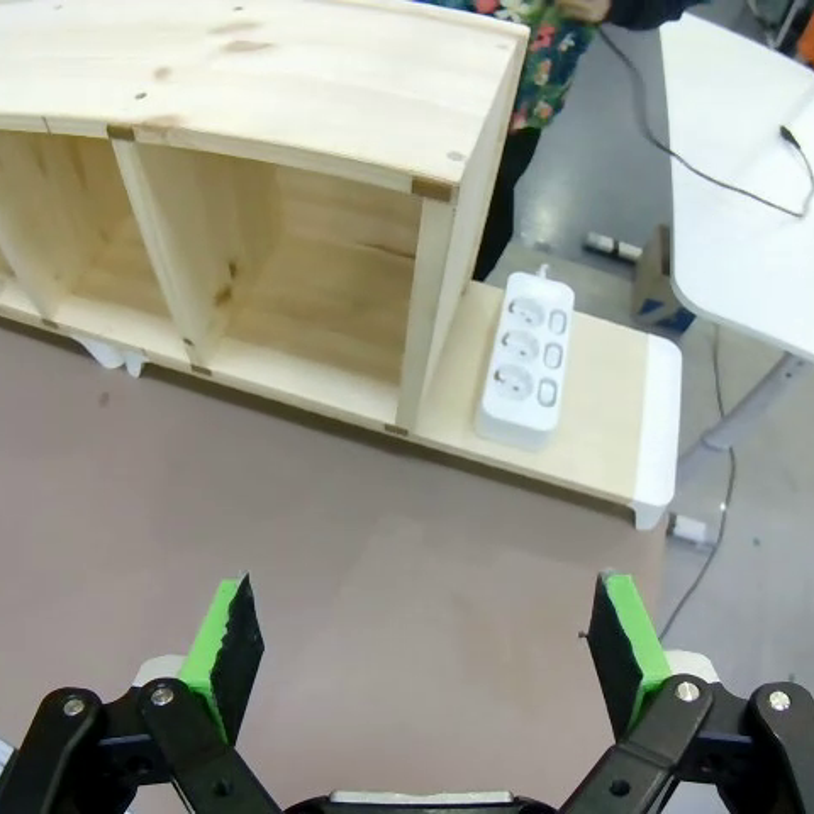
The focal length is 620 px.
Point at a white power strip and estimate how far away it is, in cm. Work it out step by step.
Position in the image: (519, 407)
Edges: (494, 347), (565, 363)
Size in the image = √((565 − 494)² + (363 − 347)²) = 73 px
Actual size ≈ 6.7 cm
Depth = focal length × actual size / size in the image = 620 × 6.7 / 73 = 56.9 cm
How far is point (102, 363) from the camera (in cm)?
60.3
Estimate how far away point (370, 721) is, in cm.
47.1
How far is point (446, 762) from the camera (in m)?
0.458
